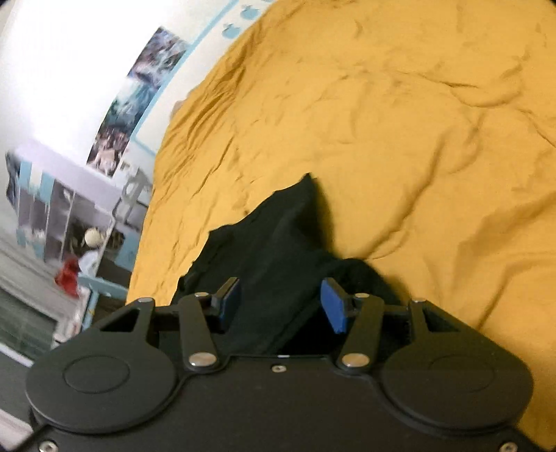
Question: Report the depth value at the spot at (163, 145). (Unit: m) Answer in JSON.
Answer: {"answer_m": 1.37}

Question: How far is the spot at (398, 23) from where the picture was taken (m)? Answer in JSON.
Answer: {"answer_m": 0.34}

Question: camera to the spot at (229, 116) distance pls
(Unit: m) Answer in JSON.
Answer: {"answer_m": 1.03}

Question: distance camera the spot at (136, 207)
(Unit: m) Answer in JSON.
Answer: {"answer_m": 1.75}

Question: Report the depth value at the spot at (412, 165). (Unit: m) Answer in JSON.
Answer: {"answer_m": 0.22}

Question: Depth of the spot at (88, 265) from the viewer (m)? Answer in JSON.
Answer: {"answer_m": 1.76}

Question: distance the spot at (88, 265) and the spot at (229, 116)
(Unit: m) Answer in JSON.
Answer: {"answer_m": 1.79}

Question: Determine the distance from the spot at (163, 145) to the spot at (98, 153). (Unit: m) Answer in JSON.
Answer: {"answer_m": 0.79}

